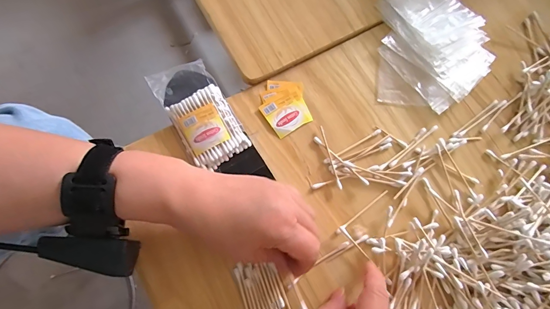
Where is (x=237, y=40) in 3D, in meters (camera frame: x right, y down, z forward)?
(-0.042, -0.127, 0.367)

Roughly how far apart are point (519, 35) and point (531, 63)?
0.039 metres

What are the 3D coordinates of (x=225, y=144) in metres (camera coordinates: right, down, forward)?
(-0.049, -0.010, 0.329)

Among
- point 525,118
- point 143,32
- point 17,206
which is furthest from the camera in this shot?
point 143,32

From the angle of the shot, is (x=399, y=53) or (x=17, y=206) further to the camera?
(x=399, y=53)

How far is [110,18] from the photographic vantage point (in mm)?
991

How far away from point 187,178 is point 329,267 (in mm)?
163

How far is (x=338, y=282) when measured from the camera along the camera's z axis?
12.46 inches

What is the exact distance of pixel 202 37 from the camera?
38.22 inches

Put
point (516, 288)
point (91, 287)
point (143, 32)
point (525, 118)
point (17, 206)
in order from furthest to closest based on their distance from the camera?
point (143, 32) → point (91, 287) → point (525, 118) → point (516, 288) → point (17, 206)

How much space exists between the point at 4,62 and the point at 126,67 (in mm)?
392

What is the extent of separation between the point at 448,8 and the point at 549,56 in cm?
13.0

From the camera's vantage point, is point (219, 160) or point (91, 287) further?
point (91, 287)

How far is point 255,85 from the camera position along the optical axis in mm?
364

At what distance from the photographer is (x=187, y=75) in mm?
352

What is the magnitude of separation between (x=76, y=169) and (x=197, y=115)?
4.90 inches

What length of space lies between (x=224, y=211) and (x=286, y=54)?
0.202 meters

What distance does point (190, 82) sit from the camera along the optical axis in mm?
346

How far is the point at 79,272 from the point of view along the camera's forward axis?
2.576 ft

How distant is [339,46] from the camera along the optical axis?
14.83 inches

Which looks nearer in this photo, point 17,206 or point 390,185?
point 17,206

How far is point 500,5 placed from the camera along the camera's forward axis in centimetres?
40.4

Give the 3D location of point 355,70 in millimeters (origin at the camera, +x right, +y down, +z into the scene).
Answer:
(92, -96, 372)
